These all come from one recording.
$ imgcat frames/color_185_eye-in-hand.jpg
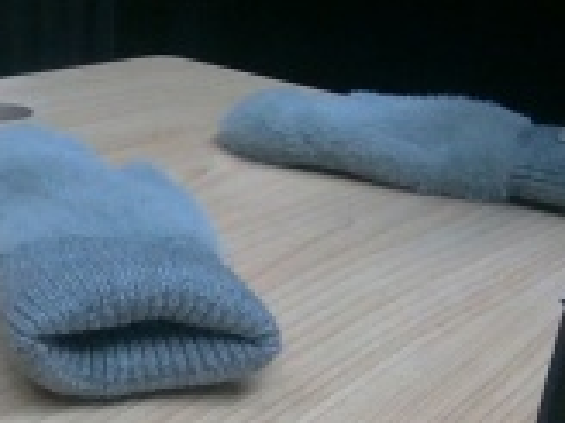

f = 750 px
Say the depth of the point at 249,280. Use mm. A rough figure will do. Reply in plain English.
I'd estimate 302 mm.
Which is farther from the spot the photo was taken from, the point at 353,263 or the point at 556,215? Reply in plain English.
The point at 556,215 is the more distant one.
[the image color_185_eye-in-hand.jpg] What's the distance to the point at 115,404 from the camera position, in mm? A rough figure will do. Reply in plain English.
Roughly 212 mm from the viewpoint.
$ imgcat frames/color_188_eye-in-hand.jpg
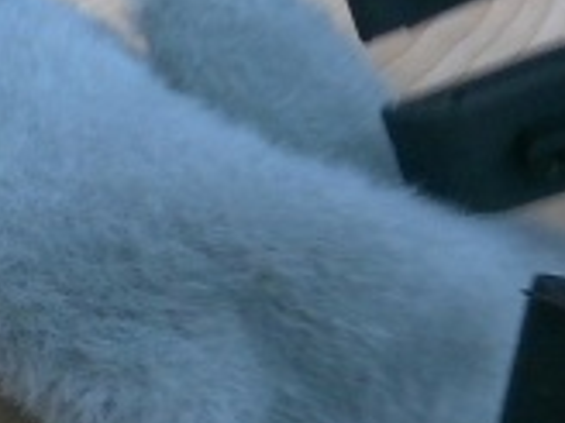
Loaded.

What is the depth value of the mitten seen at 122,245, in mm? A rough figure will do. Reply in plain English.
I'd say 119 mm.
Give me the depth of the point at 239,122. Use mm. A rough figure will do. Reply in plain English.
Approximately 149 mm.
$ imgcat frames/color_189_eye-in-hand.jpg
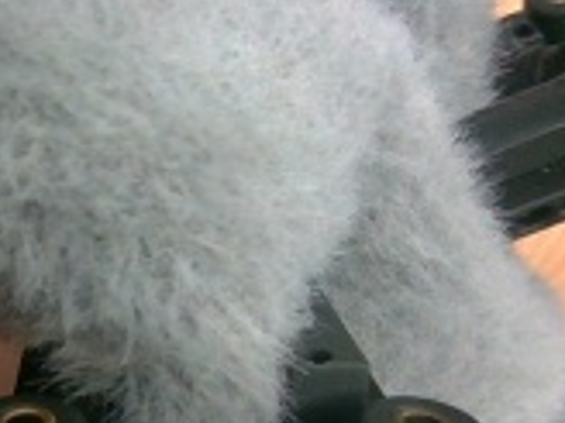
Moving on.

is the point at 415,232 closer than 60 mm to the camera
No.
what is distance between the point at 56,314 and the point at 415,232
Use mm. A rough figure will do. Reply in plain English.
~49 mm
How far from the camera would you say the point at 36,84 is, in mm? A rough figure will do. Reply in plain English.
74 mm from the camera.
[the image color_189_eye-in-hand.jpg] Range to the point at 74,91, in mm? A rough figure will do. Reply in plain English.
That's 75 mm.
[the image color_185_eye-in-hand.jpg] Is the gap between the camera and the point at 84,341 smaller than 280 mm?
Yes.
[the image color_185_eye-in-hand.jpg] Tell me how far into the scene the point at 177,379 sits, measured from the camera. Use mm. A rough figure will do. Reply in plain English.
About 218 mm.
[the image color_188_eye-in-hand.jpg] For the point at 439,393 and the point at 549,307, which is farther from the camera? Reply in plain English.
That would be the point at 439,393.
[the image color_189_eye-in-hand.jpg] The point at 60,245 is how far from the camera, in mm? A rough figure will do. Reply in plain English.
It's about 74 mm away.
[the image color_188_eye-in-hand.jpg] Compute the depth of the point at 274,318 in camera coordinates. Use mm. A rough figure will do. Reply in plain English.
I'd estimate 121 mm.
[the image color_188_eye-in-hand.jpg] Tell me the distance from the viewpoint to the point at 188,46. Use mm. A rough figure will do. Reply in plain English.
Maybe 149 mm.
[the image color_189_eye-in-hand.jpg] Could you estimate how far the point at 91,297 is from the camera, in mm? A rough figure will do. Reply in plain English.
75 mm or so.
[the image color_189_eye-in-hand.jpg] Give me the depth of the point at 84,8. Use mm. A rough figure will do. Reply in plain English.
It's roughly 78 mm from the lens.
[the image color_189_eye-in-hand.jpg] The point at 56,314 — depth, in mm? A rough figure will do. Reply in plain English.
Around 75 mm.
